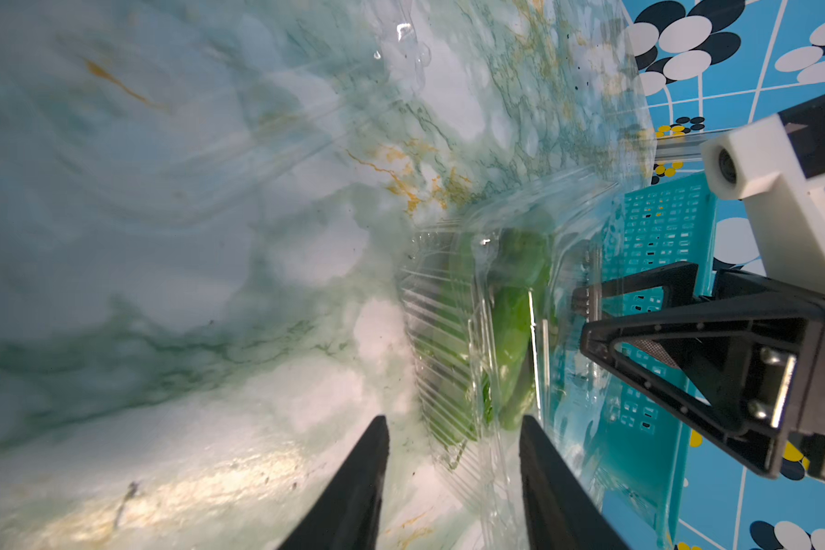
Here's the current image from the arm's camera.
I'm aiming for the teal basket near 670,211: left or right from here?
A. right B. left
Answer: A. right
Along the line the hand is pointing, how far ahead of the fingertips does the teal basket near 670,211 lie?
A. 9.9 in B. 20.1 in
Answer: A. 9.9 in
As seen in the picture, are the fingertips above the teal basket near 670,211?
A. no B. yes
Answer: A. no
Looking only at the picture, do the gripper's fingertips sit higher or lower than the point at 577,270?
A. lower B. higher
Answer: A. lower
